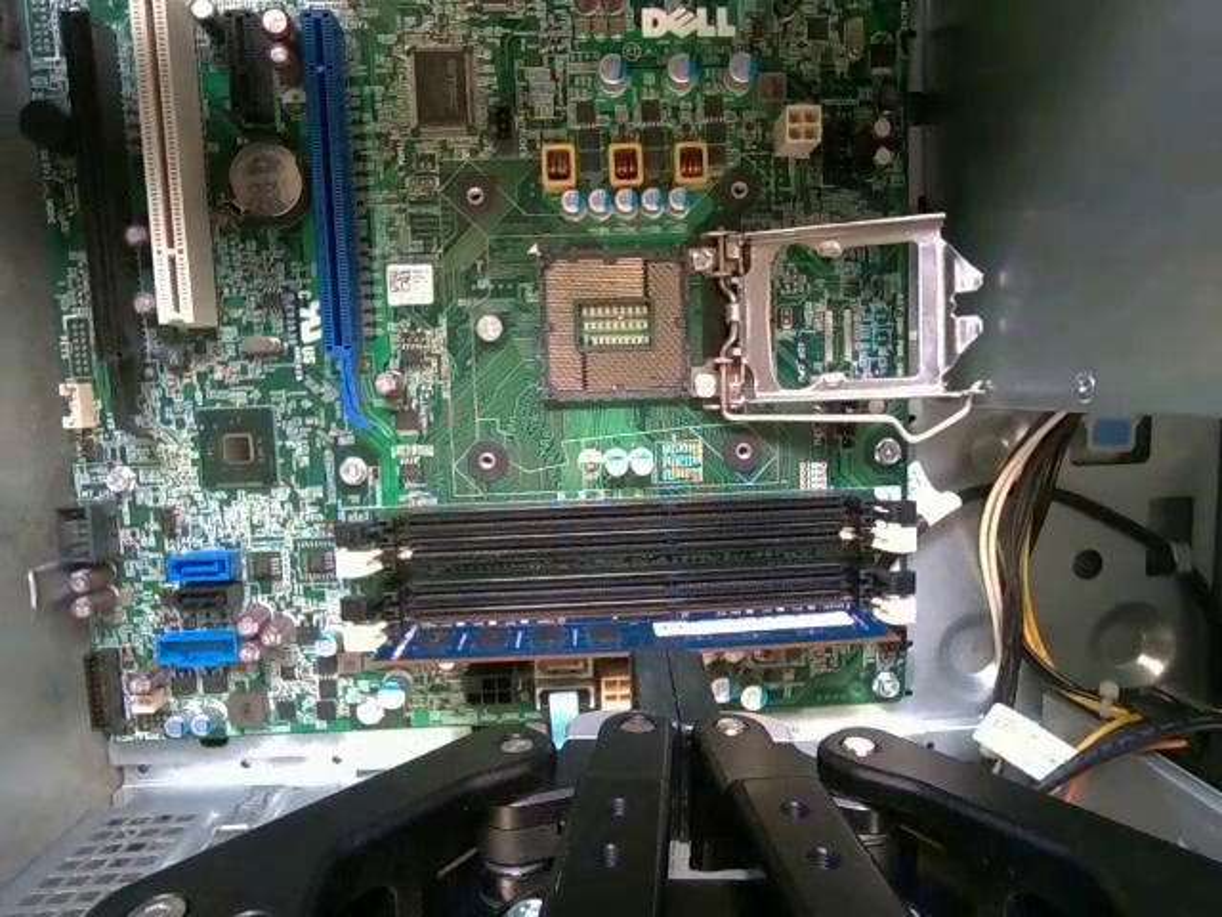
From the look of it, the ram is 20.5 cm from the camera.
The estimated width of the open CPU socket is 4.0 cm.
From the look of it, the open CPU socket is 21.8 cm from the camera.
